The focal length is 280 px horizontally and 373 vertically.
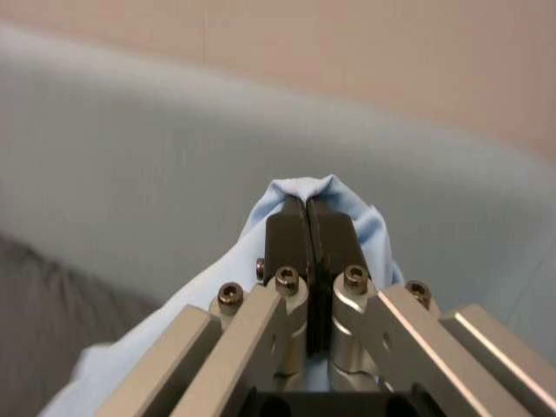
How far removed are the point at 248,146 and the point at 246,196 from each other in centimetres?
6.5

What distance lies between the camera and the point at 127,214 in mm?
577

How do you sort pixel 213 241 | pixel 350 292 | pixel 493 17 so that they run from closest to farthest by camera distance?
1. pixel 350 292
2. pixel 493 17
3. pixel 213 241

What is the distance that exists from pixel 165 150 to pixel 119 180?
129 mm

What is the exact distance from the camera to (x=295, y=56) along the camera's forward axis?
18.80 inches

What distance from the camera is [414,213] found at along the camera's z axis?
406 mm

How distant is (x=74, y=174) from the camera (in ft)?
1.95

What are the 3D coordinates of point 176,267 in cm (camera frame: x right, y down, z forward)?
(-20.3, 8.7, 57.8)

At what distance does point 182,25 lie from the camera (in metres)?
0.53

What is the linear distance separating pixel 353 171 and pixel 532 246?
0.24 metres

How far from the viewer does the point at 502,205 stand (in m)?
0.37

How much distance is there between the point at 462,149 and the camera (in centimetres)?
39.1

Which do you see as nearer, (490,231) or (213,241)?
(490,231)

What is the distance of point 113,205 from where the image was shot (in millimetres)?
583

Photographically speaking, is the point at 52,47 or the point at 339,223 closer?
the point at 339,223

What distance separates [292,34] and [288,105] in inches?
3.84

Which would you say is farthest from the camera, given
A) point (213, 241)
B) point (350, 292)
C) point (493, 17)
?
point (213, 241)

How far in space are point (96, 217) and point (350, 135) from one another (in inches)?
21.42

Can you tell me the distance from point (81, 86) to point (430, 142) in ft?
2.02

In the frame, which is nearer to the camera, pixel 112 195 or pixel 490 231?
pixel 490 231

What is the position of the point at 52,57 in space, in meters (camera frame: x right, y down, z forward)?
(-0.436, -0.224, 0.545)

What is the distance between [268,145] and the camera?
1.468 feet

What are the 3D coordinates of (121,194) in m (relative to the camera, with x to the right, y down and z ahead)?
(-0.312, -0.025, 0.567)
